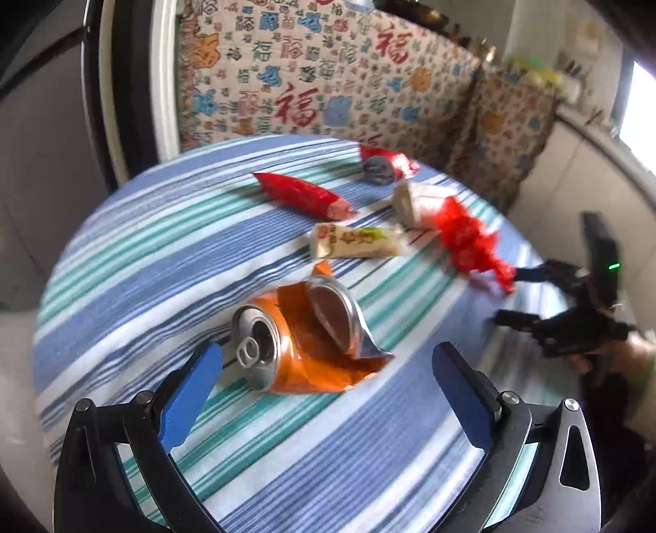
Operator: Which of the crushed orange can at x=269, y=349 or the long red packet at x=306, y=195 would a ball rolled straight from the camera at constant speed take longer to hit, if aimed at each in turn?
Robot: the long red packet
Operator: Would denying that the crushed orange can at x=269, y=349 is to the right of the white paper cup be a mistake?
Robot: no
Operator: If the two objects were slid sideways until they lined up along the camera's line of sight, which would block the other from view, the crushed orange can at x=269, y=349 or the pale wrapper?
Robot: the crushed orange can
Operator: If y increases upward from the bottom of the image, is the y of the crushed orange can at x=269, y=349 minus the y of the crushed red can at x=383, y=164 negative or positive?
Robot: negative
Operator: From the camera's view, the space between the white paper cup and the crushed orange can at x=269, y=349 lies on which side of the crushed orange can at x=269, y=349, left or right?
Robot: right
